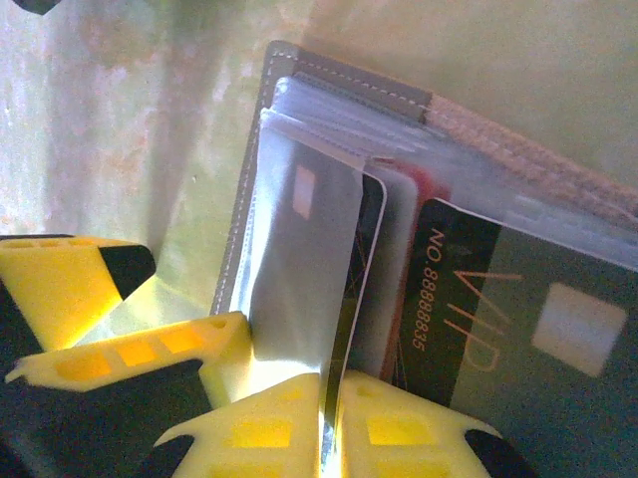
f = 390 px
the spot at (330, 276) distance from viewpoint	9.4 cm
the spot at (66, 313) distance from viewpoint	17.0 cm
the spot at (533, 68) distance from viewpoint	7.6 cm
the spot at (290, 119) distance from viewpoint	10.5 cm
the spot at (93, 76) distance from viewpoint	20.6 cm
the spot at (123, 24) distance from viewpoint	17.9 cm
